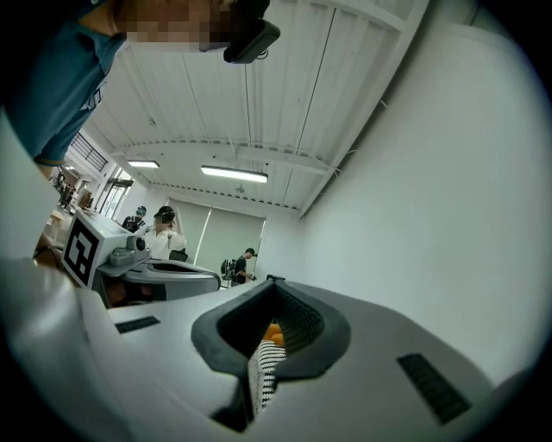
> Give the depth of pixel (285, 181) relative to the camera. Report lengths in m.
2.50 meters
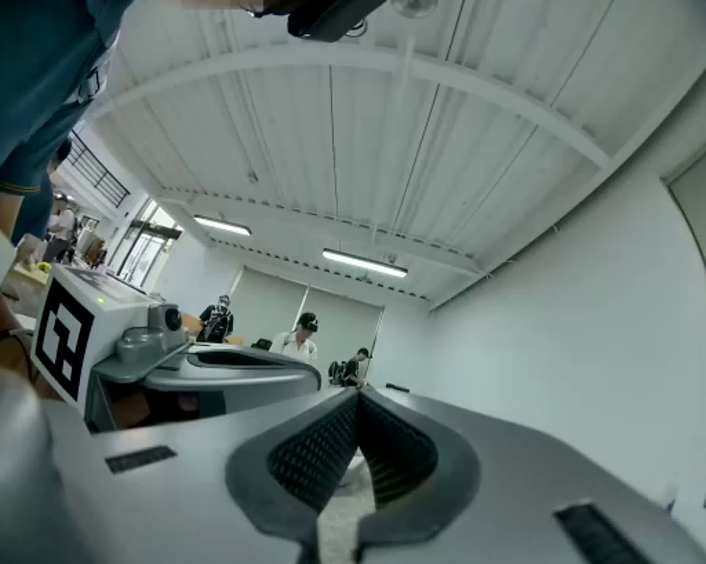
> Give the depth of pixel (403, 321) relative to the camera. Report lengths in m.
4.04 meters
